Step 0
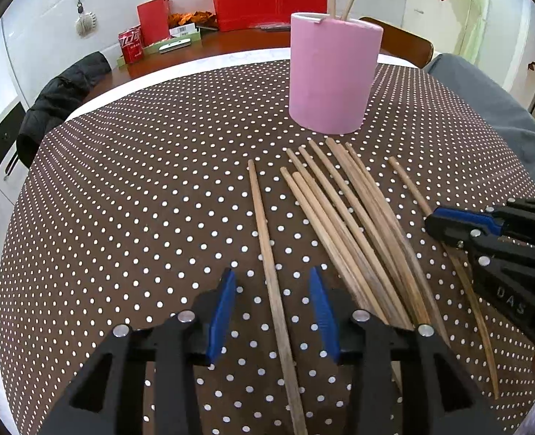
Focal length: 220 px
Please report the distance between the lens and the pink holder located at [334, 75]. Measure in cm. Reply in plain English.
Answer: From the lens, the pink holder located at [334, 75] is about 14.9 centimetres away.
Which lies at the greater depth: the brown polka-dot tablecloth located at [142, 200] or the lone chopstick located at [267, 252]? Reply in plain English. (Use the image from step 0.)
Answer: Of the brown polka-dot tablecloth located at [142, 200] and the lone chopstick located at [267, 252], the more distant from the viewpoint is the brown polka-dot tablecloth.
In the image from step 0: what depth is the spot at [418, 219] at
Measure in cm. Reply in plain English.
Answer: The distance between the lens and the spot at [418, 219] is 14.5 centimetres.
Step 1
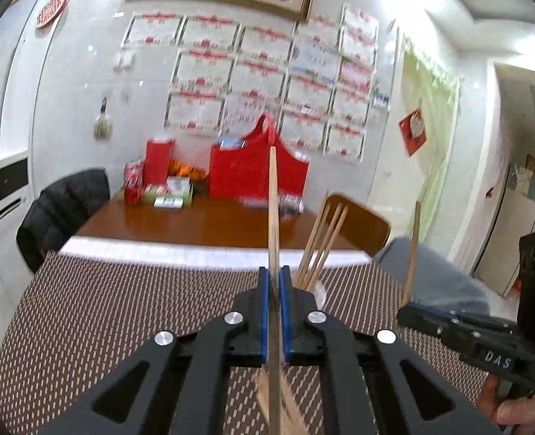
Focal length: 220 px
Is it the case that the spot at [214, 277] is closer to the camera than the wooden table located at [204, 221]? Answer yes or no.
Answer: Yes
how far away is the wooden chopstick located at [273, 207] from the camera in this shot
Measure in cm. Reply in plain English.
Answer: The distance from the camera to the wooden chopstick located at [273, 207] comes out to 16.0 centimetres.
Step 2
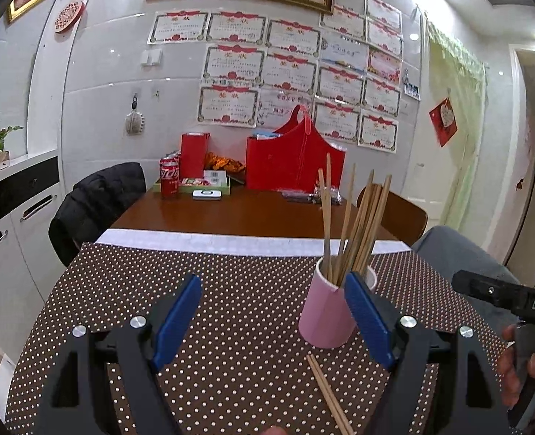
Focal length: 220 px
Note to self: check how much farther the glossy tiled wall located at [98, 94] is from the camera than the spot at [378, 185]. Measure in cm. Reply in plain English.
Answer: Seen from the camera, the glossy tiled wall located at [98, 94] lies further off than the spot at [378, 185] by about 46.1 centimetres.
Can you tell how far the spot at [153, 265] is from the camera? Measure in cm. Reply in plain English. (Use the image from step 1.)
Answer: From where the picture was taken, the spot at [153, 265] is about 41.2 centimetres away.
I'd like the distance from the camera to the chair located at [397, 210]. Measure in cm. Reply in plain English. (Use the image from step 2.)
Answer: The distance from the camera to the chair located at [397, 210] comes out to 85.1 centimetres.
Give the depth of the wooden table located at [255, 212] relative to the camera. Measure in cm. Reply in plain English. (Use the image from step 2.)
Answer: The camera sees the wooden table located at [255, 212] at a depth of 68.5 centimetres.
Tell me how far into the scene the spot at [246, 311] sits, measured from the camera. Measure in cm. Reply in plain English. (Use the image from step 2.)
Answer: Seen from the camera, the spot at [246, 311] lies at a depth of 31.9 centimetres.
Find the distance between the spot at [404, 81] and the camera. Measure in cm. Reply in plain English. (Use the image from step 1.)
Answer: From the lens, the spot at [404, 81] is about 122.0 centimetres away.
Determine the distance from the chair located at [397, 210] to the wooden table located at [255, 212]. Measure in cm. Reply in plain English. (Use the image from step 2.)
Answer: A string stretched from the chair located at [397, 210] to the wooden table located at [255, 212] would measure 61.7 centimetres.
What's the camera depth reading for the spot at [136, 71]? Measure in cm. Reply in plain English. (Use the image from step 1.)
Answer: Seen from the camera, the spot at [136, 71] lies at a depth of 73.3 centimetres.
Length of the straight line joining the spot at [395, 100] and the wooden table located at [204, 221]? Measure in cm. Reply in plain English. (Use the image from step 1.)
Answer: The spot at [395, 100] and the wooden table located at [204, 221] are 140.0 centimetres apart.
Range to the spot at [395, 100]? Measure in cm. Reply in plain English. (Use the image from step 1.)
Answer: As far as I can tell, the spot at [395, 100] is 116.5 centimetres from the camera.
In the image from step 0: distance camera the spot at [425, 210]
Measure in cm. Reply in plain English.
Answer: As far as I can tell, the spot at [425, 210] is 14.8 centimetres from the camera.
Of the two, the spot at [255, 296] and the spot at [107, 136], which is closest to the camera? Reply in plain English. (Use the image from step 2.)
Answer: For the spot at [255, 296] versus the spot at [107, 136], closer to the camera is the spot at [255, 296].
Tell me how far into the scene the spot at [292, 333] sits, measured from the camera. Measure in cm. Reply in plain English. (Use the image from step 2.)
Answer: The spot at [292, 333] has a depth from the camera of 28.8 centimetres.
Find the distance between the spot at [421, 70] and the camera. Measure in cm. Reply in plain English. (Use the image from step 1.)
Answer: In camera coordinates, the spot at [421, 70] has a depth of 110.0 centimetres.
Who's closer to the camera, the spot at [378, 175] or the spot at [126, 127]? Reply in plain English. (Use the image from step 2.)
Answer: Of the spot at [126, 127] and the spot at [378, 175], the one nearer the lens is the spot at [126, 127].
